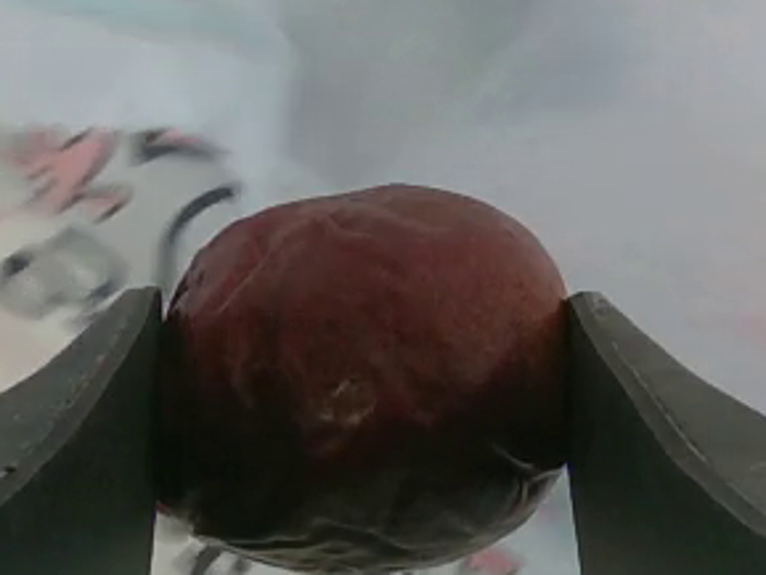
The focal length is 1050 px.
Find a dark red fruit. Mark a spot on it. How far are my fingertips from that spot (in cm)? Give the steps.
Where the fingertips would meet: at (370, 298), depth ~ 14.9 cm
Dark red fruit: at (359, 409), depth ~ 13.4 cm
Forward = object depth - fingertip depth = 13.4 - 14.9 = -1.5 cm
Right of the fingertips ~ -0.1 cm
Down from the fingertips ~ 1.3 cm
Distance = sqrt(forward**2 + right**2 + down**2) = sqrt((-1.5)**2 + (-0.1)**2 + 1.3**2) = 2.0 cm
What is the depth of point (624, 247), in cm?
41.6
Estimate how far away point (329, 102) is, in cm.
43.1
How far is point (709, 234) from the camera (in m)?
0.418
